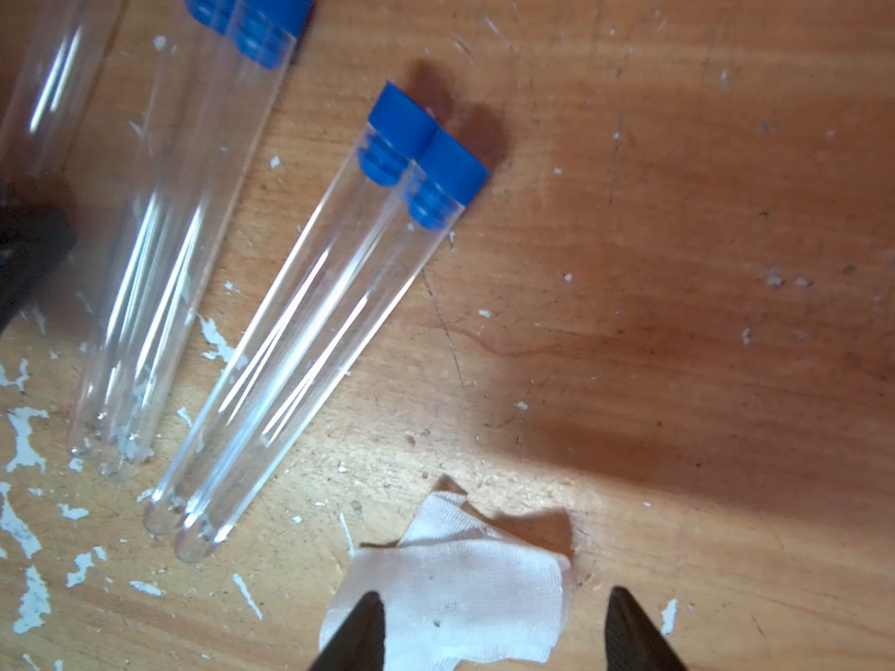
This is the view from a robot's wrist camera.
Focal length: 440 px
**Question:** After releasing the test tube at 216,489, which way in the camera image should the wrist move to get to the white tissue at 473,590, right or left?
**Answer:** right

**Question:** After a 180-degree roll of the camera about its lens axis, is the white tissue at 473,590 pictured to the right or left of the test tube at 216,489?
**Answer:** left

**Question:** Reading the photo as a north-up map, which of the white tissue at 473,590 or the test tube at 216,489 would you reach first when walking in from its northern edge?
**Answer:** the test tube

